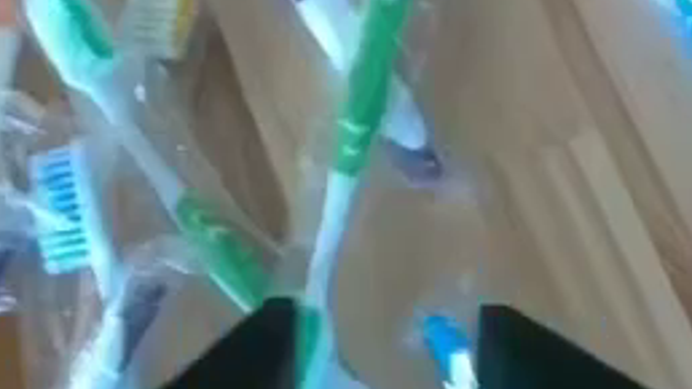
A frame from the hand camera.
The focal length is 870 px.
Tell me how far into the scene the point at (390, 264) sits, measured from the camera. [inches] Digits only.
8.7

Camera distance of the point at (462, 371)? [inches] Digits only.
8.3

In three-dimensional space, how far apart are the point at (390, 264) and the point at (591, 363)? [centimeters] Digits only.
13.4

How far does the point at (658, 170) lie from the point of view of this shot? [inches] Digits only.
9.3

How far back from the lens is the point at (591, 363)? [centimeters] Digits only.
8.8

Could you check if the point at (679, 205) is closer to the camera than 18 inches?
yes

